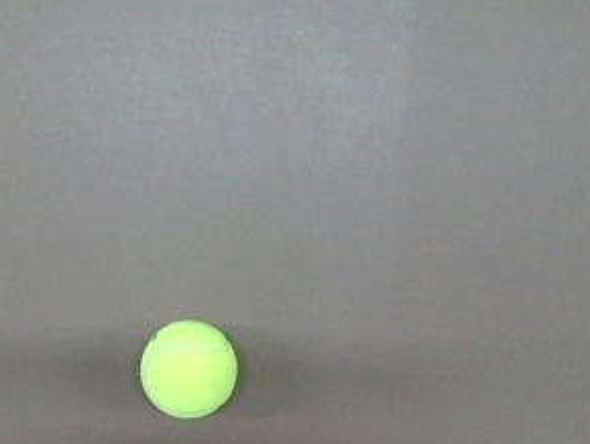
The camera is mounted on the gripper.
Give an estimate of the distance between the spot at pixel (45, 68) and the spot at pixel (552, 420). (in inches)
17.1 in
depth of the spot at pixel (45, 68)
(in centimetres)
53.3 cm
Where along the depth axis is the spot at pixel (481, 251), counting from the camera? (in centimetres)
56.6 cm
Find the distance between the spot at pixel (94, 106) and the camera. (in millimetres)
538 mm
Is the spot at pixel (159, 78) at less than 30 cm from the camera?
no
